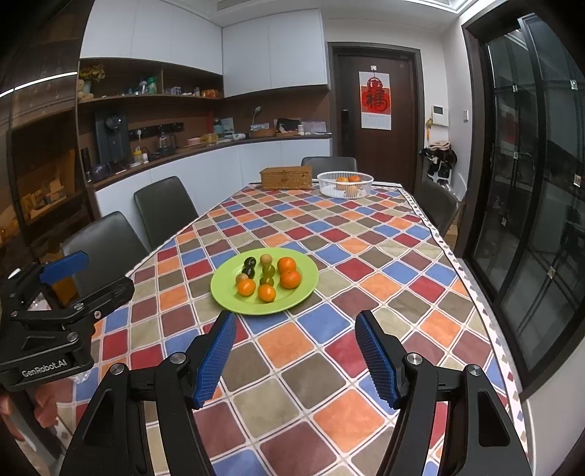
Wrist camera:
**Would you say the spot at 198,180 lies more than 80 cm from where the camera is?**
yes

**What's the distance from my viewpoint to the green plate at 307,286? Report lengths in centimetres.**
42.0

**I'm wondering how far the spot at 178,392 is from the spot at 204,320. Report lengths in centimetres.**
34.7

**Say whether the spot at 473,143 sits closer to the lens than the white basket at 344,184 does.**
no

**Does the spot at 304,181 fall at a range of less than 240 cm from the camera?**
yes

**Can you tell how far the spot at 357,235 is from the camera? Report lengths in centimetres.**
62.5

